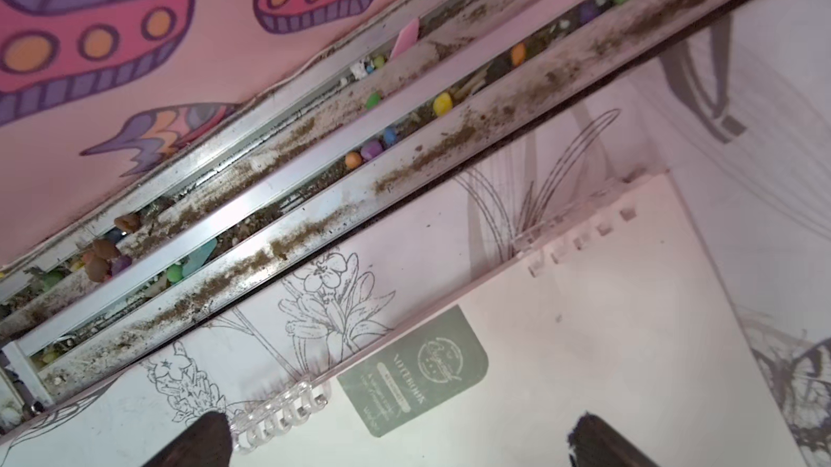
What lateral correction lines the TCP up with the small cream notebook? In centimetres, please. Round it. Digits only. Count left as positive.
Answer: -8
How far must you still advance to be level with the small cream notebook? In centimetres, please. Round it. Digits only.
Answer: 5
